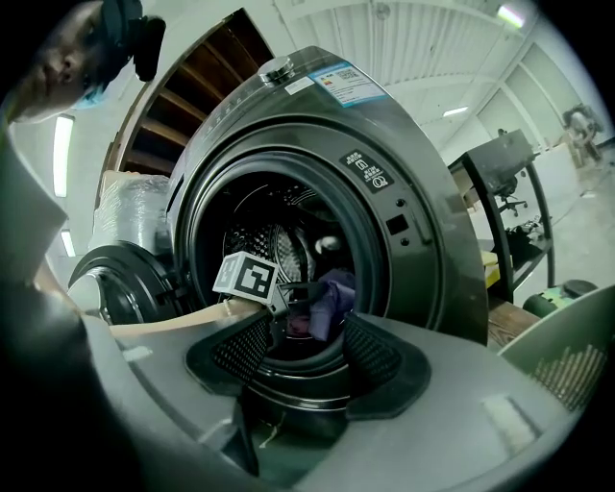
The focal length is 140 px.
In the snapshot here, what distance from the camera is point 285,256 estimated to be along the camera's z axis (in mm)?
705

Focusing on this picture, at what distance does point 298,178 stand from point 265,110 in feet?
0.402

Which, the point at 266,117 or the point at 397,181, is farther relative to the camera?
the point at 266,117

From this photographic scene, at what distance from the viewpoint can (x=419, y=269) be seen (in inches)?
4.91

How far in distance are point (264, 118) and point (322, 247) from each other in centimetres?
53.5

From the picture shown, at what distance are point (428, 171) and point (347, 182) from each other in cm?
8.5

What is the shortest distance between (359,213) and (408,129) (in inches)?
4.32

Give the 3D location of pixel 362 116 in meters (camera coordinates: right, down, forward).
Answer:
(0.061, -0.137, 0.123)

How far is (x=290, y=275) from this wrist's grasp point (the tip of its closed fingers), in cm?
61.1

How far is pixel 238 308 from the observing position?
0.643 ft

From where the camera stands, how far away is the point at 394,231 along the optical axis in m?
0.134

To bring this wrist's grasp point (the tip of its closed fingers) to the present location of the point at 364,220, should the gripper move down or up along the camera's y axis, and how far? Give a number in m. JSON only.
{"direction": "up", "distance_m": 0.076}

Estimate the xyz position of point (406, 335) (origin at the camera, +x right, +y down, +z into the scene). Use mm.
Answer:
(44, 41, 50)

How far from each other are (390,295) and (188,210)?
38.7 cm

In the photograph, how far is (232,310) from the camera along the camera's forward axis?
7.56 inches

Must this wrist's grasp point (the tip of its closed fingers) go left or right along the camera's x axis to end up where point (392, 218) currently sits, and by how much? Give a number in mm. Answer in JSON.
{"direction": "right", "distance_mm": 94}

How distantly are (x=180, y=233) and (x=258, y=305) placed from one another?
0.258 meters

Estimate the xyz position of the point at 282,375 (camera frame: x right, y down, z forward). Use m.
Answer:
(-0.042, 0.237, 0.204)

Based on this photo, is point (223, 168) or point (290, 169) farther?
point (223, 168)

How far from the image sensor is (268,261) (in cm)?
21.8

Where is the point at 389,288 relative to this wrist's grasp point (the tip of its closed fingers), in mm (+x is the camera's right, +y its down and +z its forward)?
(95, -3, 33)

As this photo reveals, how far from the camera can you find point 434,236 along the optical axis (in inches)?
4.50

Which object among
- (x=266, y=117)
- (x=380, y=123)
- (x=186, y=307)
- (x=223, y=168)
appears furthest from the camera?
(x=186, y=307)

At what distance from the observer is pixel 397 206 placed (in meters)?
0.130

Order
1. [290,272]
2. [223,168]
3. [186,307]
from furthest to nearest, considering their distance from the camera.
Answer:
[290,272] → [186,307] → [223,168]

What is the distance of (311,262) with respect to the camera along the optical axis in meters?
0.664

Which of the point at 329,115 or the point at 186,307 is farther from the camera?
the point at 186,307
